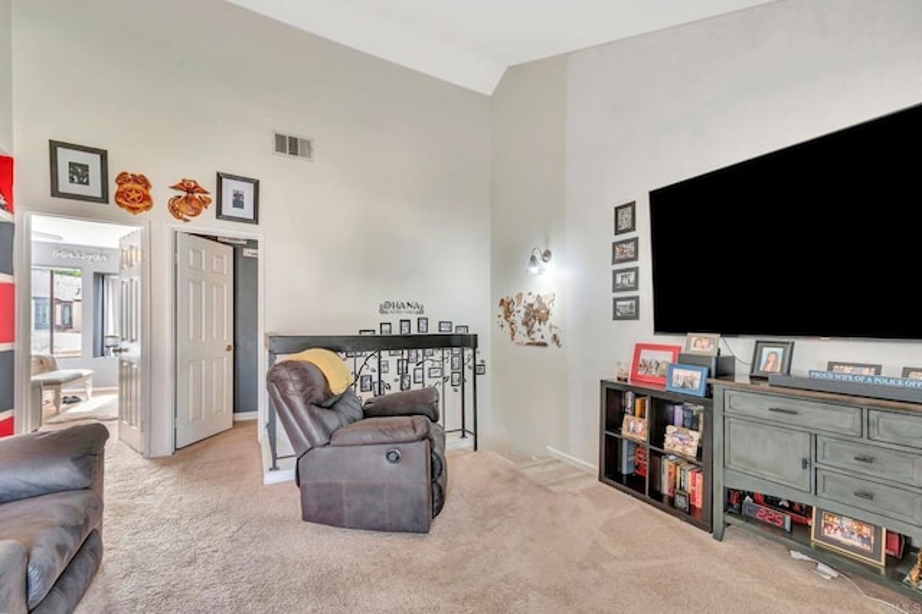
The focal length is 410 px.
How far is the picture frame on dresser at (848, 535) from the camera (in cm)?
185.5
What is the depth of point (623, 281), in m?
3.230
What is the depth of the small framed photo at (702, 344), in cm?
249.6
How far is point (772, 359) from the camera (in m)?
2.234
